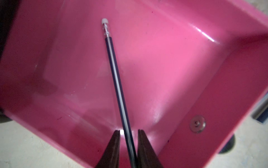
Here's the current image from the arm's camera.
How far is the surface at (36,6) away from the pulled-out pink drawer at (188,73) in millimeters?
160 mm
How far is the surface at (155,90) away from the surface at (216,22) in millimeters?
80 mm
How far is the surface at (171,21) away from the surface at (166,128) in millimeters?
113 mm
